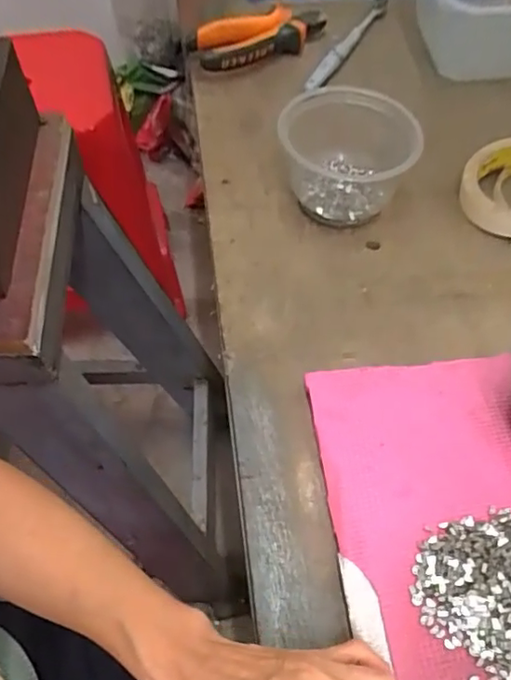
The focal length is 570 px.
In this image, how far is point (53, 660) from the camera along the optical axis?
1.393 ft

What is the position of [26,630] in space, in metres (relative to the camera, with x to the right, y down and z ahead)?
(-0.190, 0.239, 0.436)

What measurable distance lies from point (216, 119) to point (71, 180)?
0.181m

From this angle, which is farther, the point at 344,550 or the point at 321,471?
the point at 321,471

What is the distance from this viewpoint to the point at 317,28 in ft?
2.282

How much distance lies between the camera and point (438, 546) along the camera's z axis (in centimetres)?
34.0

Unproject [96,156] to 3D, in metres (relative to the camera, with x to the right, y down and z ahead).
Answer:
(-0.264, -0.287, 1.086)

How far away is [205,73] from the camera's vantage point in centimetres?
65.9

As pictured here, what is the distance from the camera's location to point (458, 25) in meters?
0.661

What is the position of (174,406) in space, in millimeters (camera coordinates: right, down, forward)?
(-168, 152, 1210)

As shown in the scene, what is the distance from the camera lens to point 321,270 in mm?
506

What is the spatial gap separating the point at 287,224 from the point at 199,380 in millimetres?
583

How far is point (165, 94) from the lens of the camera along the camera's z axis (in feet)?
5.314

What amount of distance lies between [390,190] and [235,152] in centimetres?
15.2

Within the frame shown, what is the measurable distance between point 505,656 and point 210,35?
0.644m

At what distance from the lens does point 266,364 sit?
45.0 centimetres

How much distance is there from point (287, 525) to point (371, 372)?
13.5 centimetres

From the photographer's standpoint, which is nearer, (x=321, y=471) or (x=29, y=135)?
(x=321, y=471)

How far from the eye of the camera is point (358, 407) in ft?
1.348

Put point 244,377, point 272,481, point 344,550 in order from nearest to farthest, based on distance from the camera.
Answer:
point 344,550 < point 272,481 < point 244,377

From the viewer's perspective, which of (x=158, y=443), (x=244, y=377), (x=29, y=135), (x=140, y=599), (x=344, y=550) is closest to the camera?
(x=140, y=599)

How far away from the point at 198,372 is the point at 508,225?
66.2 centimetres

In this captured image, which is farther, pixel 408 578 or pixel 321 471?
pixel 321 471
